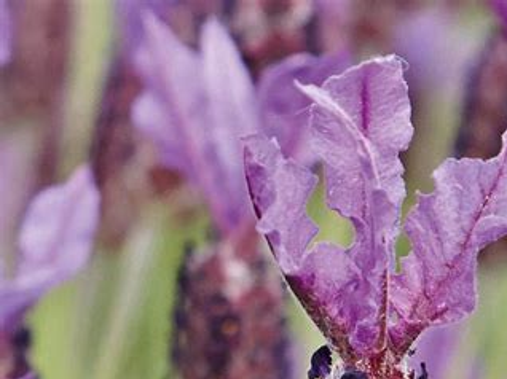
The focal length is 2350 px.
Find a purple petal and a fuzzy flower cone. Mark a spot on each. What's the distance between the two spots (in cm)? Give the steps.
Purple petal: at (365, 182), depth ~ 18.4 cm
Fuzzy flower cone: at (365, 359), depth ~ 18.8 cm
Gap in the image plane ~ 1.4 cm
Depth gap = 18.8 - 18.4 = 0.4 cm
Straight-line distance = sqrt(gap in the image plane**2 + depth gap**2) = sqrt(1.4**2 + 0.4**2) = 1.5 cm
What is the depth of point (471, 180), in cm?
18.3
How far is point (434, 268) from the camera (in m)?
0.18
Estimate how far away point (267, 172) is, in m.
0.18
